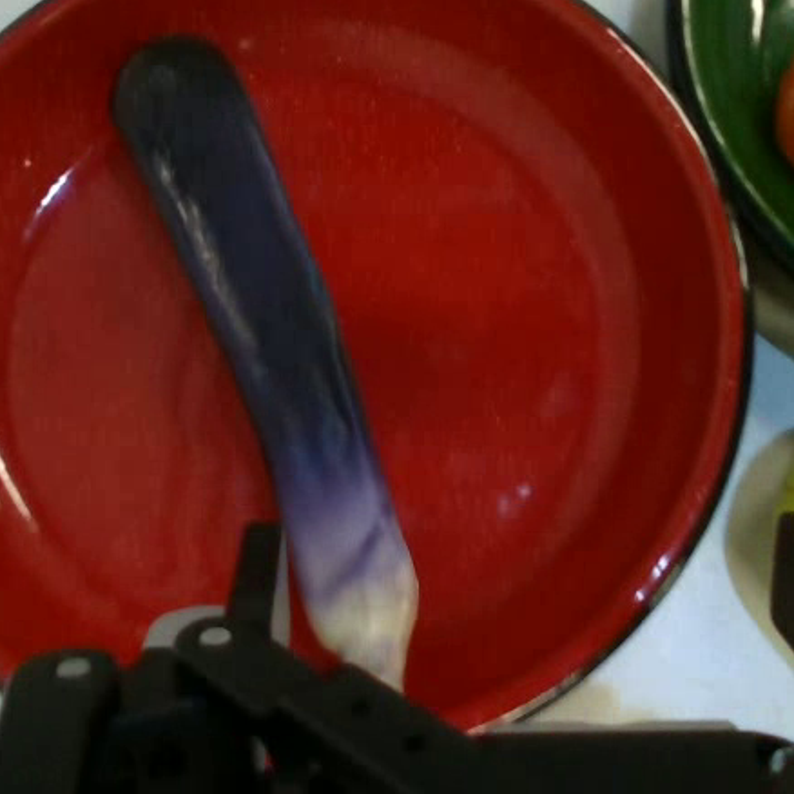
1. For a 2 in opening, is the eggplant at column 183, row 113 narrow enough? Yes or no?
yes
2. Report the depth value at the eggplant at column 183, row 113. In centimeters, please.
approx. 30.1 cm
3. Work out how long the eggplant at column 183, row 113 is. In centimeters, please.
approx. 18.5 cm
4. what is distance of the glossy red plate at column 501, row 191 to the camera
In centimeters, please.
approx. 32.8 cm
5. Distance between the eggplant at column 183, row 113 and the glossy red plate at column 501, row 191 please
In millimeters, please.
approx. 97 mm
